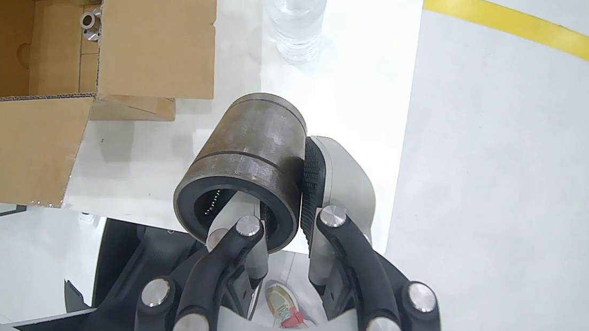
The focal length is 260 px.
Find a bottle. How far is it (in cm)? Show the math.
Position in the image: (297, 12)
Opposite edges: (265, 7), (323, 15)
Size in pixels = √((323 − 265)² + (15 − 7)²) = 59 px
Real size ≈ 6.6 cm
Distance = focal length × real size ÷ size in pixels = 260 × 6.6 ÷ 59 = 29.1 cm
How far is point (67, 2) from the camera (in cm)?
45.9
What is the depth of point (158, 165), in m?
0.435
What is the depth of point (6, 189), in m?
0.240
